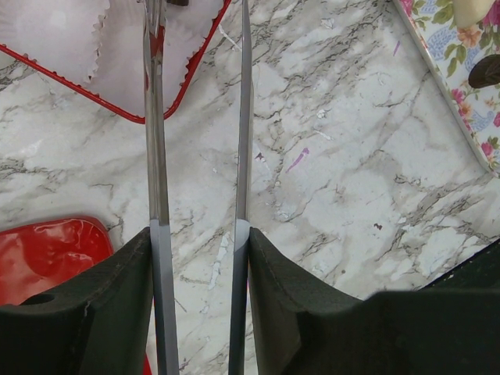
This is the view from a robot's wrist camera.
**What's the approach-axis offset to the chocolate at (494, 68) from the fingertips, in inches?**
6.9 in

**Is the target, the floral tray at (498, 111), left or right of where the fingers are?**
right

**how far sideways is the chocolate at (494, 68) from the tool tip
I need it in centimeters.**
24.0 cm right

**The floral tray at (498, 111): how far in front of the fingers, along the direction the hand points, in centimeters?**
17.1 cm

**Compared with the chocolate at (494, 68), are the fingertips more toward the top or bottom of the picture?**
bottom

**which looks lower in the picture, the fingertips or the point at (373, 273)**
the point at (373, 273)

